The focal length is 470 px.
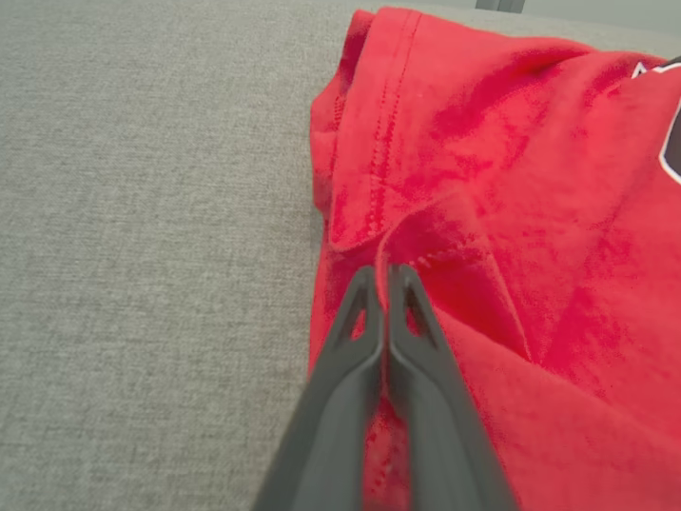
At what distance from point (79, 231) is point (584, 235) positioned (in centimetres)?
16.3

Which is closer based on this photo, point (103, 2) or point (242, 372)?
point (242, 372)

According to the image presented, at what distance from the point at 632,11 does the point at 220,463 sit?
76.1 centimetres

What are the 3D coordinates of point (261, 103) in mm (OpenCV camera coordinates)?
(-35, -67, 207)

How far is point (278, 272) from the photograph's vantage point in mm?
148

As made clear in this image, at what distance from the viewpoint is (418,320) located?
0.303 feet

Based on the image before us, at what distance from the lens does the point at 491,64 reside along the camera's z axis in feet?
0.570

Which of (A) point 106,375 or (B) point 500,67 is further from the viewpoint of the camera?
(B) point 500,67

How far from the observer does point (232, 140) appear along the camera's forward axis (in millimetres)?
189

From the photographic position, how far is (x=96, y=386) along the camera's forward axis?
0.125m

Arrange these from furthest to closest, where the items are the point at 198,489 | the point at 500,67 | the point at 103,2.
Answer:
1. the point at 103,2
2. the point at 500,67
3. the point at 198,489

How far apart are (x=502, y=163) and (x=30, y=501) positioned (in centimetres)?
16.5

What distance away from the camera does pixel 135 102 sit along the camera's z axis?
0.669ft

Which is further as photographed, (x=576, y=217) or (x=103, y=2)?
(x=103, y=2)

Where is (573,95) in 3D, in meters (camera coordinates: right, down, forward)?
(0.089, -0.061, 0.170)

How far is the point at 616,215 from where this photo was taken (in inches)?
5.97

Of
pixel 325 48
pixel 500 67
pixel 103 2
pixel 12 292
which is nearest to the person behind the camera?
pixel 12 292

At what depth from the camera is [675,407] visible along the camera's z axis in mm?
119

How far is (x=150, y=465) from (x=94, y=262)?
0.067 m

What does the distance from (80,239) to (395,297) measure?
113 millimetres

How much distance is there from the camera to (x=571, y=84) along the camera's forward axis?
174mm

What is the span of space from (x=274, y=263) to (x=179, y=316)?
0.032 meters

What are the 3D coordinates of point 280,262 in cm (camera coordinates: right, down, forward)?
(-1.9, 0.2, 15.1)
